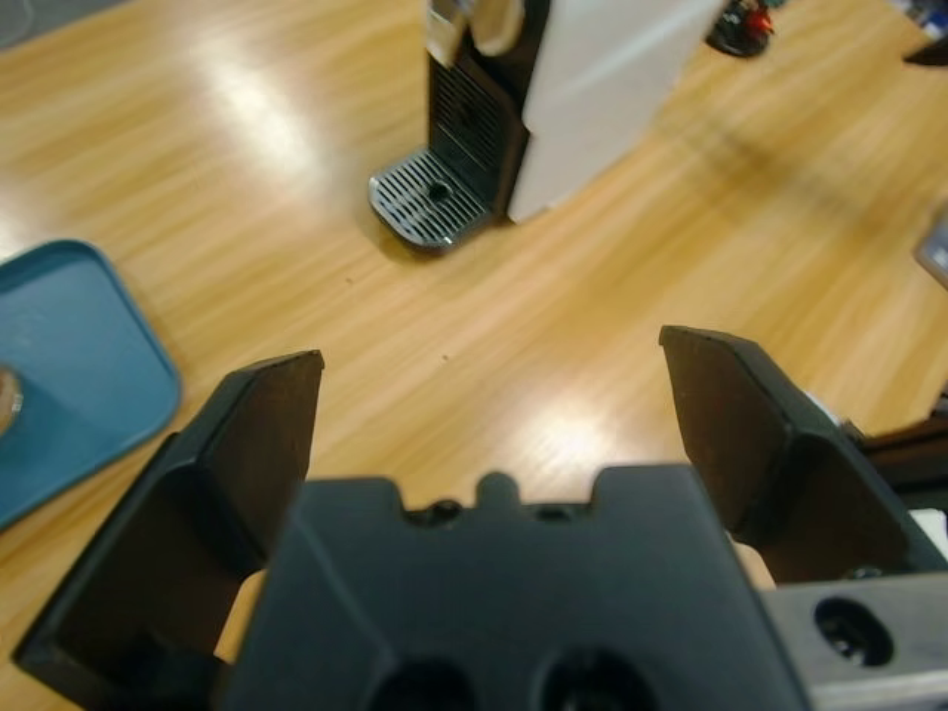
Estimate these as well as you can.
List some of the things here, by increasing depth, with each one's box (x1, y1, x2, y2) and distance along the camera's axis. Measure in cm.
1. white coffee machine: [370, 0, 723, 252], 26.3 cm
2. round brown object: [0, 366, 22, 435], 26.7 cm
3. blue tray: [0, 240, 181, 527], 28.5 cm
4. black and red figurine: [707, 0, 782, 58], 51.8 cm

